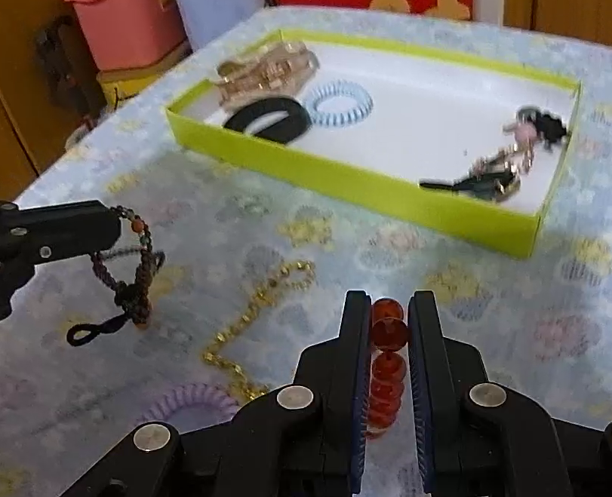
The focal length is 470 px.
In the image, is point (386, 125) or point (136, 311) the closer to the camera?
point (136, 311)

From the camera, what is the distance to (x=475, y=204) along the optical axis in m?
0.219

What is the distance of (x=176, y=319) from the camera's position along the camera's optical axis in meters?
0.246

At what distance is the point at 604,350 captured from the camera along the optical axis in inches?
7.21

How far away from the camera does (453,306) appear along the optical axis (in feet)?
0.722

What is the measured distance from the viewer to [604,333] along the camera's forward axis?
0.189m

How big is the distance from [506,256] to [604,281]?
5.6 cm

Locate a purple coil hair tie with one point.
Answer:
(191, 395)

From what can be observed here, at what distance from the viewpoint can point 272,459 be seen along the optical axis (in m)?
0.069

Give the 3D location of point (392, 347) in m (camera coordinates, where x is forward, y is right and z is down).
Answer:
(0.122, 0.023, 0.027)

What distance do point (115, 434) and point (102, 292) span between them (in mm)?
95

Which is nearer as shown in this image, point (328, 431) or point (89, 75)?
point (328, 431)

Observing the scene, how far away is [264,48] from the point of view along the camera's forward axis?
1.248ft

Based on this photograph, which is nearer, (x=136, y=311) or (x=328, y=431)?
(x=328, y=431)

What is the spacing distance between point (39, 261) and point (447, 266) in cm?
19.3

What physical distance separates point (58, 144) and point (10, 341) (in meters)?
0.801

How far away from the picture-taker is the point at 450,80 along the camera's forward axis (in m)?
0.337

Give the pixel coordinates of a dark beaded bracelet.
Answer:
(132, 276)

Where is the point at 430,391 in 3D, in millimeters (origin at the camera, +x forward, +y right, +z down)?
(83, 23, 28)
